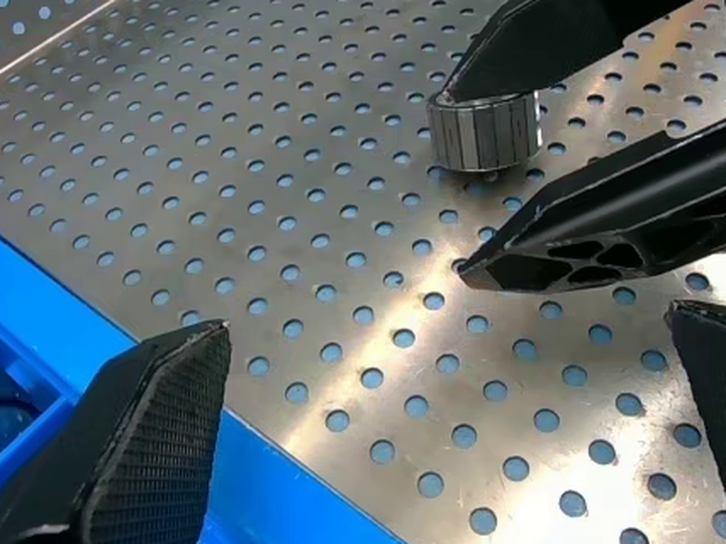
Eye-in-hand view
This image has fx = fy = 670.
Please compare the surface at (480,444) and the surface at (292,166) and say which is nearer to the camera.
The surface at (480,444)
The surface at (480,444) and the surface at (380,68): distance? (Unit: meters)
0.170 m
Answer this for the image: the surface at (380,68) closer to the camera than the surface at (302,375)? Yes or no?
No
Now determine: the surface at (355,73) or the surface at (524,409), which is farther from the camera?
The surface at (355,73)
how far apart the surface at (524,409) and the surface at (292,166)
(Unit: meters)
0.127 m
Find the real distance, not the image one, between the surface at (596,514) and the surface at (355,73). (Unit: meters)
0.197 m
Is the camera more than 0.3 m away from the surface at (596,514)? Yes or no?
No
